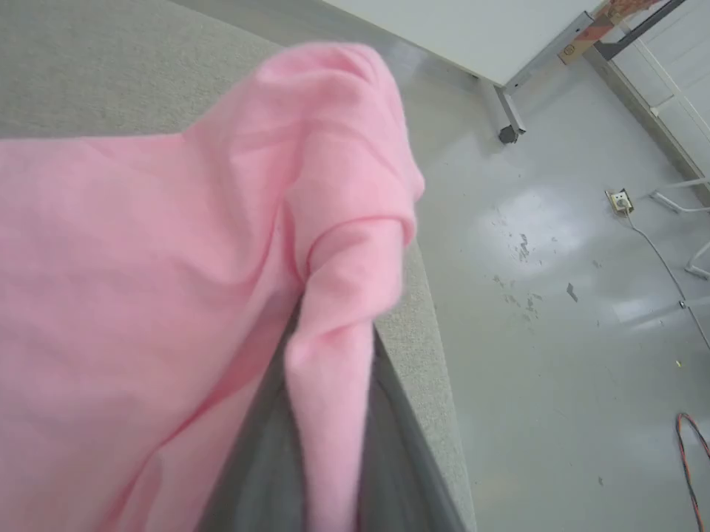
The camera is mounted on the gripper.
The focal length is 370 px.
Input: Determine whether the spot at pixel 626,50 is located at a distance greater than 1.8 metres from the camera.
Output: yes
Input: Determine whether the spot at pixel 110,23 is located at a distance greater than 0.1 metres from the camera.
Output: yes
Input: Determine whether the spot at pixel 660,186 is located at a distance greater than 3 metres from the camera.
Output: no
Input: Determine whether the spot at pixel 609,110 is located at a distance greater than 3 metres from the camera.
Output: no
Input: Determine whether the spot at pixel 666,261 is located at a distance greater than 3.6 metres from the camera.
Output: no
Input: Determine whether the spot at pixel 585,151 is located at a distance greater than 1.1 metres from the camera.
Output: yes
